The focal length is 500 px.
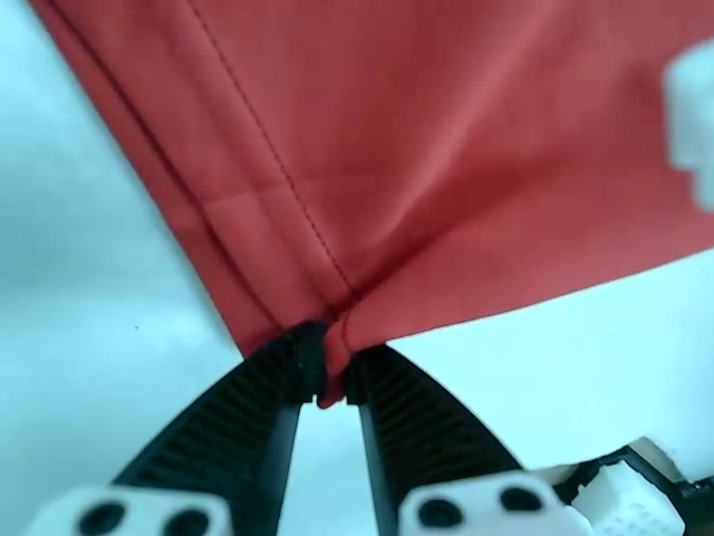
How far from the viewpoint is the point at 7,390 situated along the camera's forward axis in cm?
14.2

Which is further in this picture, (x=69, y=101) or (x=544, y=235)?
(x=544, y=235)

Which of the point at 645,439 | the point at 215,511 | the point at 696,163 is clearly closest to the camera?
the point at 215,511

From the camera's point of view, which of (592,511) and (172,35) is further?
(592,511)

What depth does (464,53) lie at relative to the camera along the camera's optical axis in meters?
0.106

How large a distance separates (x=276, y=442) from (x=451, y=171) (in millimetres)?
73

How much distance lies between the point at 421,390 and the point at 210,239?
0.199 ft

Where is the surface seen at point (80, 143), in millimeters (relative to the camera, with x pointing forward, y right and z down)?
(106, -58, -26)

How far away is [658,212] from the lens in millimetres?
130

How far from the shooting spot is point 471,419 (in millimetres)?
94

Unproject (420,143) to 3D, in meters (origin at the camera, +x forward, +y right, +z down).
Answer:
(0.114, 0.014, -0.028)

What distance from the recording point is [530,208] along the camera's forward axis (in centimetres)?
12.7

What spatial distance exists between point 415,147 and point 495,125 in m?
0.020

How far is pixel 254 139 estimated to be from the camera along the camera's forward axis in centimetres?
11.0

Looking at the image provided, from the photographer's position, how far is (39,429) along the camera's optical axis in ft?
0.499

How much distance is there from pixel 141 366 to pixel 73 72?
80 millimetres

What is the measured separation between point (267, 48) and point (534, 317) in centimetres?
10.5

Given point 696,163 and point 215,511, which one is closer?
point 215,511

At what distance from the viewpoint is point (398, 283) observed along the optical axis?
129 millimetres

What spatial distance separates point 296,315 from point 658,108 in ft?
0.333

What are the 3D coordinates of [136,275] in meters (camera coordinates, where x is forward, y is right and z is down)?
(0.126, -0.055, 0.002)

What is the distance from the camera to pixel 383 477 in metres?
0.085

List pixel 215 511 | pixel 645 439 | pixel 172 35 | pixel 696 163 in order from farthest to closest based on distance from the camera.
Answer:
pixel 645 439 > pixel 696 163 > pixel 172 35 > pixel 215 511
